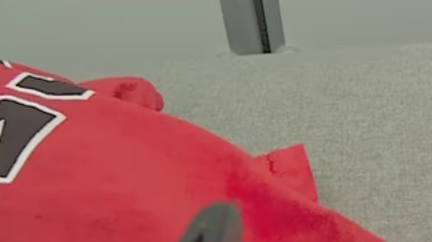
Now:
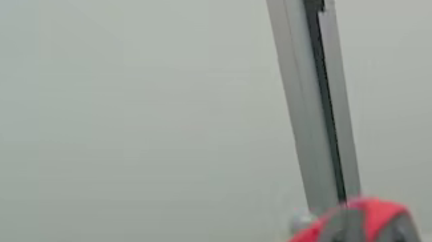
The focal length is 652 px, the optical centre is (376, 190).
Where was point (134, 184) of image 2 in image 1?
[43, 14]
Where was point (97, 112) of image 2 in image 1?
out of view
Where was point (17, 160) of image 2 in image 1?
out of view
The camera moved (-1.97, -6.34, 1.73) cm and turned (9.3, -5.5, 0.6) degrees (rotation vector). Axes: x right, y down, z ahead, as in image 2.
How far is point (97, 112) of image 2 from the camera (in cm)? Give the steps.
Match in image 1: out of view, so can't triangulate
Estimated depth ~ 71.6 cm
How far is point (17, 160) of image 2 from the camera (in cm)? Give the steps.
Match in image 1: out of view, so can't triangulate
Estimated depth ~ 74.7 cm
